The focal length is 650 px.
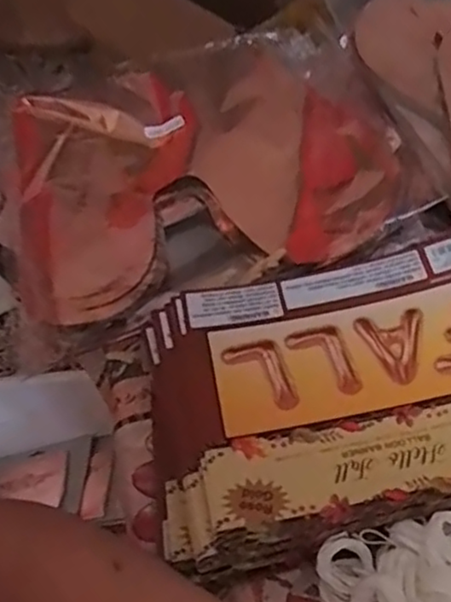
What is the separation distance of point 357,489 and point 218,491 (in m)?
0.073

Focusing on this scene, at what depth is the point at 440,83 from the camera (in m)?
0.487

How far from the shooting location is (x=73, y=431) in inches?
40.01

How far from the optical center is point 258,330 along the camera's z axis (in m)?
0.398

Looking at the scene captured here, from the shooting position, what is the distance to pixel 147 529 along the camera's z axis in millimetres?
355

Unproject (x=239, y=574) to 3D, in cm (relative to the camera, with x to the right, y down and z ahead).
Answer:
(0.7, 14.6, 33.4)

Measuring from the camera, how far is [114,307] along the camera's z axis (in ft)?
1.431

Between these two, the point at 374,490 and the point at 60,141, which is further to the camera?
the point at 60,141

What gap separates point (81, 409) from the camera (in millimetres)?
988

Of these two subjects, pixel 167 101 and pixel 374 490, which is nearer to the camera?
pixel 374 490

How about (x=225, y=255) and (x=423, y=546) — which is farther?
(x=225, y=255)

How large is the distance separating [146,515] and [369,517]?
4.96 inches

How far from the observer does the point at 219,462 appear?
0.342 m

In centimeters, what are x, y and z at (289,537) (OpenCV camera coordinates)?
(3.2, 11.9, 31.5)

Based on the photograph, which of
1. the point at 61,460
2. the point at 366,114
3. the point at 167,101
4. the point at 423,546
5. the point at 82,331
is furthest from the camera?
the point at 61,460

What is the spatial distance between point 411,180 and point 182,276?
17.0 cm

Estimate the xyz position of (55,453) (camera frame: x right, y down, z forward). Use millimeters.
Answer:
(-261, 240, 1036)

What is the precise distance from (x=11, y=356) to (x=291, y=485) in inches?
41.50

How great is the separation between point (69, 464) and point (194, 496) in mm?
751

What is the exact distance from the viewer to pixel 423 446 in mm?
336

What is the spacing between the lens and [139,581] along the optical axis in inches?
11.74

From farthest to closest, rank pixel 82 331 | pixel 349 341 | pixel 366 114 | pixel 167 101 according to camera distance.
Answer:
1. pixel 167 101
2. pixel 366 114
3. pixel 82 331
4. pixel 349 341

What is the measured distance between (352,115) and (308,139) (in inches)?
1.46
